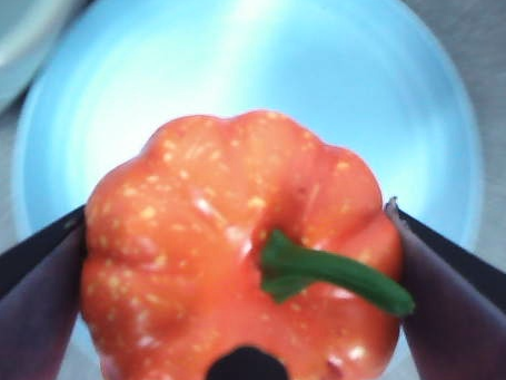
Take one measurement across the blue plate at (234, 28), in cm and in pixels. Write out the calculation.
Real size ≈ 19.4 cm
Edges: (32, 88), (467, 98)
Size in pixels = √((467 - 32)² + (98 - 88)²) = 435 px
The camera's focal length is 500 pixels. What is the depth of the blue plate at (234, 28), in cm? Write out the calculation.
Distance = focal length × real size / size in pixels = 500 × 19.4 / 435 = 22.3 cm
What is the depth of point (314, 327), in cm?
10.4
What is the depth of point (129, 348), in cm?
9.9
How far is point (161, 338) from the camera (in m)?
0.098
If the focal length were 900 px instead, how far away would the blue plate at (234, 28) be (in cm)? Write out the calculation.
Distance = focal length × real size / size in pixels = 900 × 19.4 / 435 = 40.1 cm
